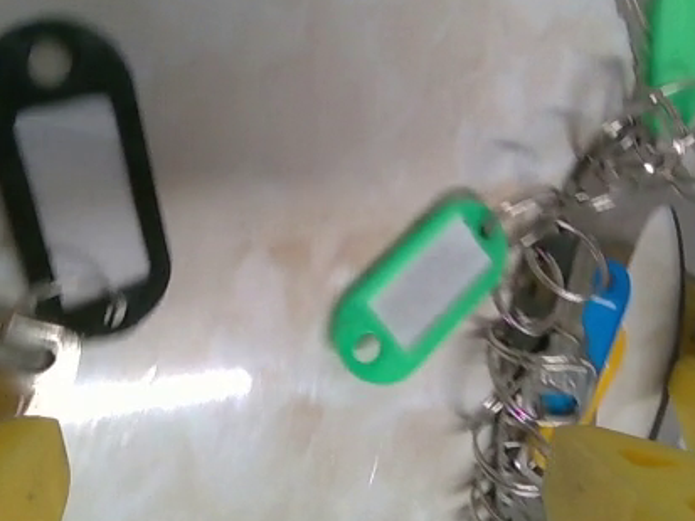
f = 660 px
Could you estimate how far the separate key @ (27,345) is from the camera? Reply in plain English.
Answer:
Somewhere near 9.9 cm.
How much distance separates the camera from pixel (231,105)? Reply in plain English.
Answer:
Roughly 10.8 cm.
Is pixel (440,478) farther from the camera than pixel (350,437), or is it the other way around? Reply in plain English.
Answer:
Pixel (440,478) is the more distant one.
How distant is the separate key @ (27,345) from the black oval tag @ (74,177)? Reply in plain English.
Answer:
~2.7 cm
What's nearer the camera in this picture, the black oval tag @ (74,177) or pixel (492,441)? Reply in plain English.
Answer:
That's the black oval tag @ (74,177).
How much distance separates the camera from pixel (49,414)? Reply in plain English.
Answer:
Roughly 10.5 cm from the viewpoint.
